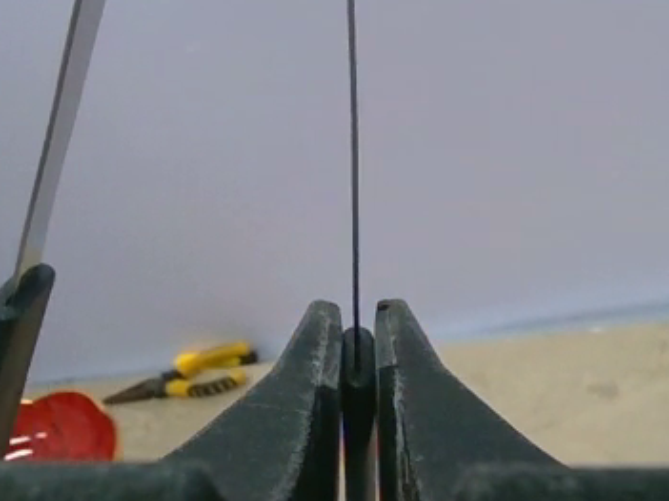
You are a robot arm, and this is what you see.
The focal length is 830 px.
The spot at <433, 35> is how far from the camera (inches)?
Maybe 24.0 in.

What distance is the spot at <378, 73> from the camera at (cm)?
Looks like 64.0 cm.

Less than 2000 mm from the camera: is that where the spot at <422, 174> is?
Yes.

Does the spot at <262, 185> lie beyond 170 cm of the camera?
No.

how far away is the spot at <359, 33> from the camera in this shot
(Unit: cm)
I'd estimate 62.5 cm.

